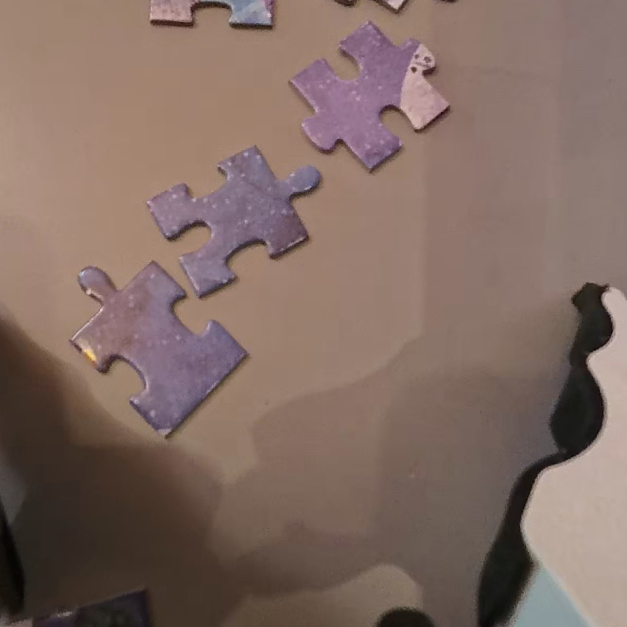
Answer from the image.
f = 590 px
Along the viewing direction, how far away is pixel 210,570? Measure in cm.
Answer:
It's roughly 12.9cm from the lens.
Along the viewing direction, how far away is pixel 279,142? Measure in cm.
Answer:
It's roughly 14.7cm from the lens.
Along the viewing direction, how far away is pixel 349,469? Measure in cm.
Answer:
It's roughly 13.6cm from the lens.
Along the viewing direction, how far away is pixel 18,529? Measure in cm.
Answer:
It's roughly 12.5cm from the lens.
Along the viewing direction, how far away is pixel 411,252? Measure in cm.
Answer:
It's roughly 14.6cm from the lens.
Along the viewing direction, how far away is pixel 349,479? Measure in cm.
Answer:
It's roughly 13.6cm from the lens.
